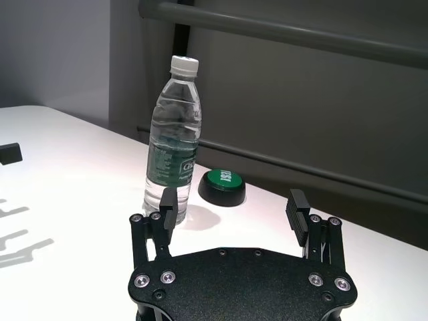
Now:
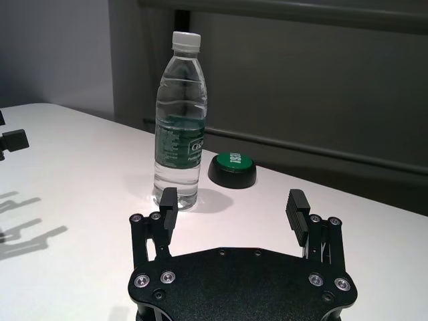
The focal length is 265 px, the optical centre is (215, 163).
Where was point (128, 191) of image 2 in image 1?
[118, 204]
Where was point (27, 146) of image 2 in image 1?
[21, 159]
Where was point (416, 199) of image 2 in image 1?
[399, 221]
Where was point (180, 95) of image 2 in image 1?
[175, 116]
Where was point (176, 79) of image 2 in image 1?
[173, 100]
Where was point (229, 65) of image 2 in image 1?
[225, 79]
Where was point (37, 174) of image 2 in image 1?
[26, 181]
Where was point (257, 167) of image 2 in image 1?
[247, 185]
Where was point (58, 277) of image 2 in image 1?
[42, 293]
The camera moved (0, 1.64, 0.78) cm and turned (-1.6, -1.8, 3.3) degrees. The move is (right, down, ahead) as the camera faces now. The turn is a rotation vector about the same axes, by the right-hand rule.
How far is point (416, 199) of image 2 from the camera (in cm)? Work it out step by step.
Match in image 1: (399, 221)
Lens distortion: small
Corrected for the turn = (399, 221) rotated by (1.6, 1.8, -3.3) degrees = (414, 203)
Shift in y = 203 - 199 = 4 px, too small to triangulate
Depth ≈ 89.2 cm
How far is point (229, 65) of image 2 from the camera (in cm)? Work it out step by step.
Match in image 1: (225, 79)
Lens distortion: small
Corrected for the turn = (225, 79) rotated by (1.6, 1.8, -3.3) degrees = (228, 70)
Shift in y = 70 - 65 = 5 px, too small to triangulate
Depth ≈ 89.5 cm
